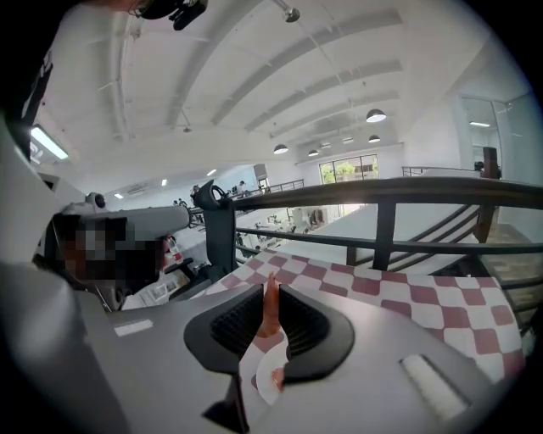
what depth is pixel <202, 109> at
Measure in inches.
Approximately 98.4 inches.
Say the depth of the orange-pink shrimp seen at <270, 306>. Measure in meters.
Depth: 0.099 meters.
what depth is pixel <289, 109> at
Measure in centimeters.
That's 323.0 centimeters.
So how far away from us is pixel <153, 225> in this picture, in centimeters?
That's 8.8 centimeters.
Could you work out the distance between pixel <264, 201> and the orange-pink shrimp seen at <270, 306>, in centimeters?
I get 56.9 centimeters.
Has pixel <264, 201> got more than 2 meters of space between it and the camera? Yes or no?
no
